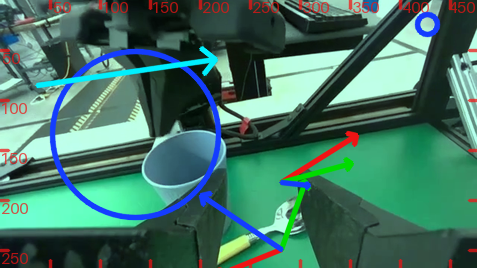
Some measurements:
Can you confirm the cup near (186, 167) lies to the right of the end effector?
no

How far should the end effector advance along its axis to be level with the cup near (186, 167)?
14.3 centimetres

